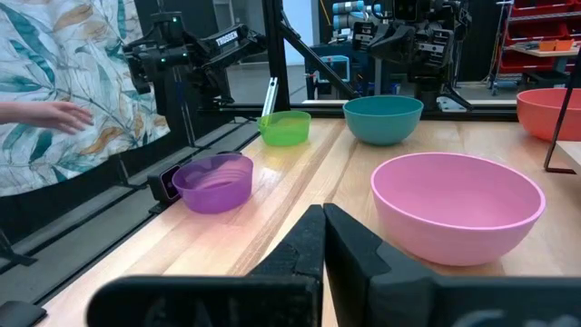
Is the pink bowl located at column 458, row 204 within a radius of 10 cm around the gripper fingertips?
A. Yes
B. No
B. No
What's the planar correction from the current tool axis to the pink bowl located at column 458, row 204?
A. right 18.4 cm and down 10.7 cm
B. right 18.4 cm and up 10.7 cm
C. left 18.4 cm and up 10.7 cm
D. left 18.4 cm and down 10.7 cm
A. right 18.4 cm and down 10.7 cm
